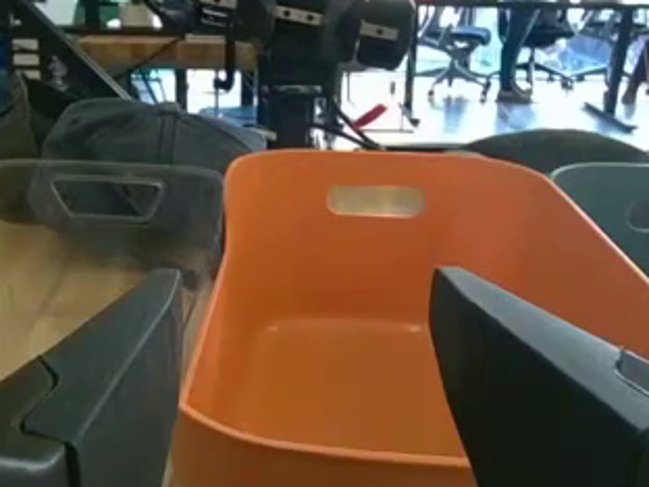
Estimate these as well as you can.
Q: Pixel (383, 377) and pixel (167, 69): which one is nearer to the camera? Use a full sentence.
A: Between pixel (383, 377) and pixel (167, 69), the one closer to the camera is pixel (383, 377).
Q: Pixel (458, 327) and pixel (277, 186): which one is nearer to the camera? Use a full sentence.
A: Between pixel (458, 327) and pixel (277, 186), the one closer to the camera is pixel (458, 327).
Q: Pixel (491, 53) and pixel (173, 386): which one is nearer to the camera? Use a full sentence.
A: Between pixel (491, 53) and pixel (173, 386), the one closer to the camera is pixel (173, 386).
